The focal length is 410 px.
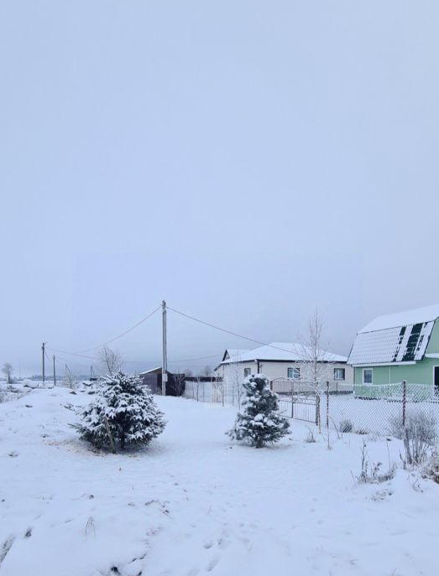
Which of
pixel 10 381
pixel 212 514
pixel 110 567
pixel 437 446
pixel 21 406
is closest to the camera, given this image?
pixel 110 567

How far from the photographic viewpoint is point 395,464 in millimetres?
6424

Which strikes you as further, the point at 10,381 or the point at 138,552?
the point at 10,381

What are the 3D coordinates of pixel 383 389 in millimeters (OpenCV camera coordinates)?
(8951, 5571, 22574)

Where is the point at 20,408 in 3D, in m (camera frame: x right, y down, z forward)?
(-6.61, 4.02, 13.70)

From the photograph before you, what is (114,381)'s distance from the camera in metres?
9.16

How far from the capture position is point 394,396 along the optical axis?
20.1 metres

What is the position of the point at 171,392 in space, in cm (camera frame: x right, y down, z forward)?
(-392, 860, 3375)

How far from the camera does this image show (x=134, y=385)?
9.34 meters

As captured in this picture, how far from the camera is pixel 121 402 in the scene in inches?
339

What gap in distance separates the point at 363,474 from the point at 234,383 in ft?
64.2

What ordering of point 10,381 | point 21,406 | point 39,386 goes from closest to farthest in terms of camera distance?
point 21,406 < point 39,386 < point 10,381

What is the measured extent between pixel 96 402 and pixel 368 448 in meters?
5.81

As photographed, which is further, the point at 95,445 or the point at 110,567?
the point at 95,445

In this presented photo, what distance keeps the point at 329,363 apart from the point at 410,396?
13611 mm

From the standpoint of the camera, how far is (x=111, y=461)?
7.72 meters

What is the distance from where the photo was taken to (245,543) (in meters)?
3.79

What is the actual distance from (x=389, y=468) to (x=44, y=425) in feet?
25.5

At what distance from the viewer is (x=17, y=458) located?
6809 mm

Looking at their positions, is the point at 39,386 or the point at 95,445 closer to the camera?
the point at 95,445

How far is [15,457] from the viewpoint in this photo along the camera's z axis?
6.88 metres

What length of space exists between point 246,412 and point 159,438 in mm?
2589

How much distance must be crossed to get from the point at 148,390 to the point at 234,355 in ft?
92.9
